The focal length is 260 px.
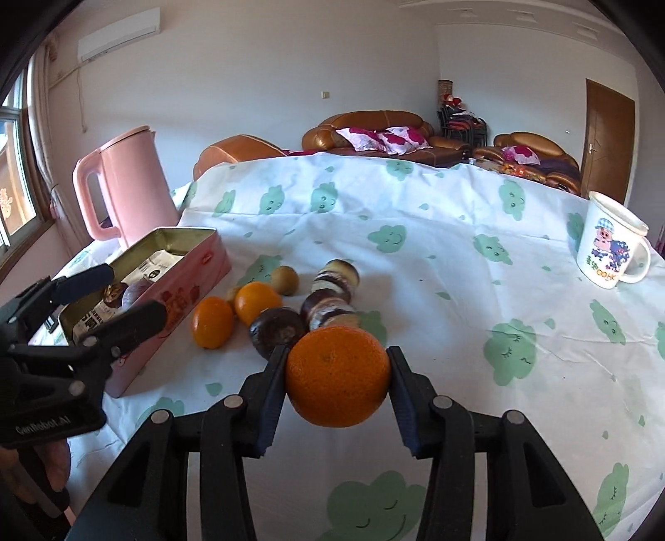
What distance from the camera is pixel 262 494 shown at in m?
0.099

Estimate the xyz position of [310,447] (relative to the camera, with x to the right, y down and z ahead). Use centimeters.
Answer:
(-1.4, 9.0, 12.3)

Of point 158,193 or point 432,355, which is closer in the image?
point 432,355

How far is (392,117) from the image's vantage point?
8.749 feet

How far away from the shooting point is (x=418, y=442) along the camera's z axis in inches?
2.41

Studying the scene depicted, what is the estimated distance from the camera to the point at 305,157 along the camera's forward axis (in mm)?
402

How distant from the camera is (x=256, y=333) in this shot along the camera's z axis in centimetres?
16.0

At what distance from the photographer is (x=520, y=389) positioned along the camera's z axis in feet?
0.412

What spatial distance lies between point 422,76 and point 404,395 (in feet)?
14.892

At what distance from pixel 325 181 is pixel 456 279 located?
10.01 inches

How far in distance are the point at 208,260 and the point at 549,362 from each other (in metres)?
0.318

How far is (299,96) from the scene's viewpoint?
2.148 metres

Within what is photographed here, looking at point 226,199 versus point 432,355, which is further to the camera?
point 226,199

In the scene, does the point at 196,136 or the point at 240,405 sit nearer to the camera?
the point at 240,405

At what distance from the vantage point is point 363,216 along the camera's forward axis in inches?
13.33

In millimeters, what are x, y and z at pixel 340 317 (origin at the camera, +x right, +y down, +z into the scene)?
(3, 19, 158)

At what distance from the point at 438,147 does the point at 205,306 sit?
342.1 cm
